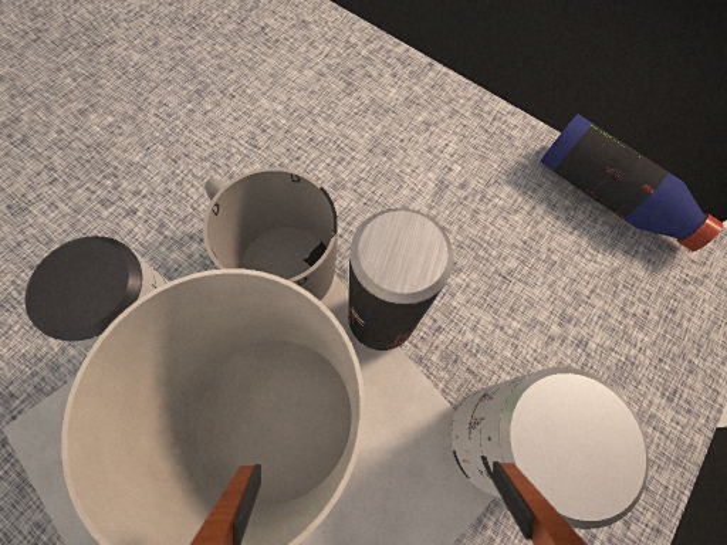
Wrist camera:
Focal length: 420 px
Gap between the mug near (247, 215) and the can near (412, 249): 18 mm
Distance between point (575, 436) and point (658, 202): 231 mm
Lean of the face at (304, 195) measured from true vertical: 2°
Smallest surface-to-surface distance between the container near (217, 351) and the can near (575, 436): 69 mm
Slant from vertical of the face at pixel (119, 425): 1°
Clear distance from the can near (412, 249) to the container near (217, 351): 24 mm
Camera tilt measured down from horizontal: 69°
